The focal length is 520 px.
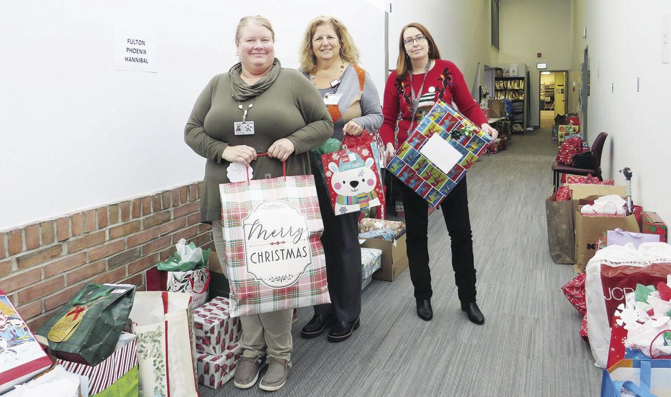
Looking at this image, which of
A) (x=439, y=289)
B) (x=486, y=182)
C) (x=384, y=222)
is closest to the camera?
(x=439, y=289)

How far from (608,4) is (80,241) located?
5955 mm

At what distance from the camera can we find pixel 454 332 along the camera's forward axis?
2.57 metres

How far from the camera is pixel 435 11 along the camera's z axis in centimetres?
805

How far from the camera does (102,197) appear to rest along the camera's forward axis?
214 centimetres

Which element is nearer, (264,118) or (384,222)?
(264,118)

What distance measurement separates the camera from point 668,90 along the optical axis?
2730 millimetres

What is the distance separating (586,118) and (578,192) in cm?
665

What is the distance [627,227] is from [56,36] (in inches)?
120

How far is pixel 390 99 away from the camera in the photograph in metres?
2.54

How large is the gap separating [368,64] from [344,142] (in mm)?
3192

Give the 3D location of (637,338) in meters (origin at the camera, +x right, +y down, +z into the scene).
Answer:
(0.99, 0.46, 1.71)

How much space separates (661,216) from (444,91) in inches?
57.8

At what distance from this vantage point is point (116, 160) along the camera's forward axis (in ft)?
7.23

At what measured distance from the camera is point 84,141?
6.68 ft

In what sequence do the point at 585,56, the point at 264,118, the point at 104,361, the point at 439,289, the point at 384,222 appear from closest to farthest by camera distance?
the point at 104,361 < the point at 264,118 < the point at 439,289 < the point at 384,222 < the point at 585,56

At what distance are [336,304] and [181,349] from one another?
0.83 m

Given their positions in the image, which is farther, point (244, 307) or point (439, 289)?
point (439, 289)

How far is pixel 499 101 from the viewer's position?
39.9 feet

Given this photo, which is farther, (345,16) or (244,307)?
(345,16)

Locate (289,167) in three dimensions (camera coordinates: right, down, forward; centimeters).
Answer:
(-18, -12, 207)

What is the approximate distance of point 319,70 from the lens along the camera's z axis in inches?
93.0

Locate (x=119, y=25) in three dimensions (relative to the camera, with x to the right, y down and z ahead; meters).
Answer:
(-0.89, -0.71, 2.16)
